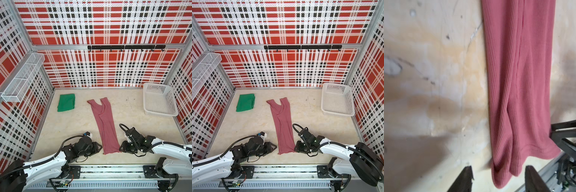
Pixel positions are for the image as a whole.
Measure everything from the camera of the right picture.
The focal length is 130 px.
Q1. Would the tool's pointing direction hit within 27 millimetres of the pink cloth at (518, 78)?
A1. nope

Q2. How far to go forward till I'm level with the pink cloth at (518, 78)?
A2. Still 7.2 centimetres.

